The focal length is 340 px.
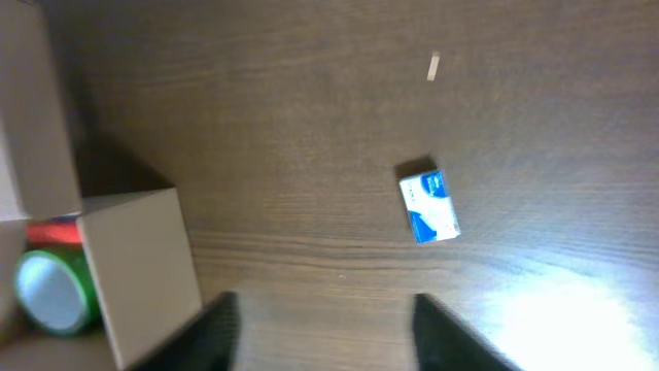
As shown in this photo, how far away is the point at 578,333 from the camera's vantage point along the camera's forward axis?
0.845ft

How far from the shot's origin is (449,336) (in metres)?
0.07

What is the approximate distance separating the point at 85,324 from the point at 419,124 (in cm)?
36.6

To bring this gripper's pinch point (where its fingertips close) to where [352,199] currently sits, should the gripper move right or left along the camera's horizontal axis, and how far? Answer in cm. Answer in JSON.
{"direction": "right", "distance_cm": 2.2}

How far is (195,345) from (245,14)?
0.27m

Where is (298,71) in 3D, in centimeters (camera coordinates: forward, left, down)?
(27.0, 2.3, -9.1)

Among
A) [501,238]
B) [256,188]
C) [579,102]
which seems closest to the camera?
[579,102]

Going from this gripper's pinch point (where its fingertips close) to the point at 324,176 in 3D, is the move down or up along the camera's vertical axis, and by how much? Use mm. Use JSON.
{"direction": "up", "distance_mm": 41}

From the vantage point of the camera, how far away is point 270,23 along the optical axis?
26.7 cm

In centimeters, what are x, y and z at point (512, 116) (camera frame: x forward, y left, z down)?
(23.9, -13.3, -4.9)

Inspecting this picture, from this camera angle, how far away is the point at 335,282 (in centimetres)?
30.1

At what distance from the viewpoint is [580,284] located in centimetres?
25.0

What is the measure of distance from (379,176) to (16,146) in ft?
0.78

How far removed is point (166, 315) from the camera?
299mm

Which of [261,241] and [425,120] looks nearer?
[425,120]

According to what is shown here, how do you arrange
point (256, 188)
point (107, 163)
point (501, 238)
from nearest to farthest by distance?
1. point (501, 238)
2. point (256, 188)
3. point (107, 163)

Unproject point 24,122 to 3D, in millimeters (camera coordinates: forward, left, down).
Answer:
(202, 185, -38)

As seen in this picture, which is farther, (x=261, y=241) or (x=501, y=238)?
(x=261, y=241)

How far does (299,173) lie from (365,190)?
0.190 feet

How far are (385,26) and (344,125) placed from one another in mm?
79

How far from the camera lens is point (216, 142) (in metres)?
0.30

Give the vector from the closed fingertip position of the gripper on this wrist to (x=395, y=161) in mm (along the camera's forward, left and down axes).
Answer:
(171, -55, -53)

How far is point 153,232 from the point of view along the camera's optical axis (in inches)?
11.37

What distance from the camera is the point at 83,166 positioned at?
1.130 ft

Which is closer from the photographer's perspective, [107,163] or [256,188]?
[256,188]

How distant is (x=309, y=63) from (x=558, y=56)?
0.18 meters

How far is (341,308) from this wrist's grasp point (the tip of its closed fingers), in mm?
224
